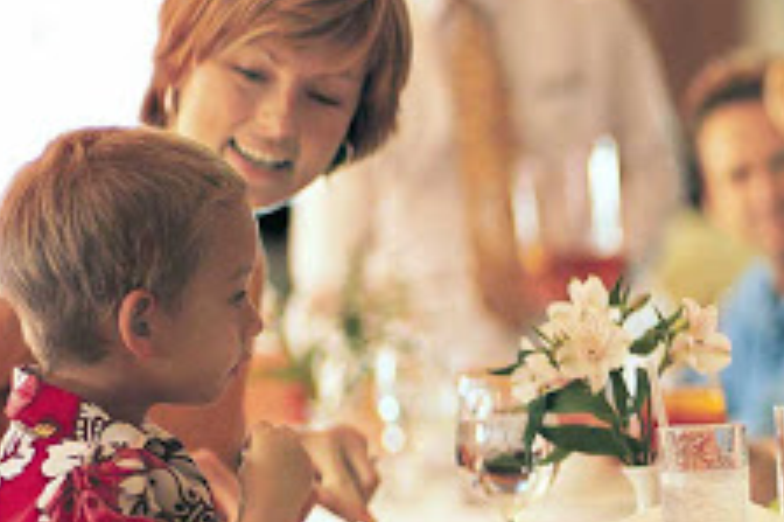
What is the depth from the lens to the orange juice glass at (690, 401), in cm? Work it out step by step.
Edge pixels: (663, 405), (726, 403)
Actual size across the view ≈ 5.3 cm
Size in pixels = √((726 - 663)² + (405 - 403)²) = 63 px
Focal length ≈ 4310 px
Depth = focal length · actual size / size in pixels = 4310 · 5.3 / 63 = 362.6 cm
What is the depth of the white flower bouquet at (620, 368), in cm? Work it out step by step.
Edge pixels: (496, 371), (722, 371)
Actual size across the view ≈ 16.5 cm
Size in pixels = 722 - 496 = 226 px
Depth = focal length · actual size / size in pixels = 4310 · 16.5 / 226 = 314.7 cm
